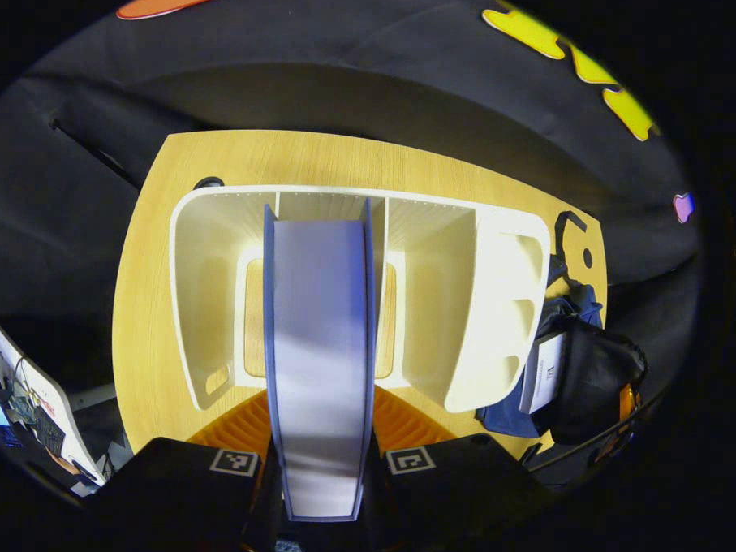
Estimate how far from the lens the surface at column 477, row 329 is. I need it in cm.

The surface at column 477, row 329 sits about 21.7 cm away.

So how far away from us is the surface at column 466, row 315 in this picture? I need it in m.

Somewhere near 0.216 m.

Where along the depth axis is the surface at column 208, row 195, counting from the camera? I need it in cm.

It's roughly 15.4 cm from the lens.

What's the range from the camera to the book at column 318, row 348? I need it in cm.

Roughly 10.1 cm.

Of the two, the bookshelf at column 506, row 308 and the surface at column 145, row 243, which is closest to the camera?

The bookshelf at column 506, row 308 is closer to the camera.

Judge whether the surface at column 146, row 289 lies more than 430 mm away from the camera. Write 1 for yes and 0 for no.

0

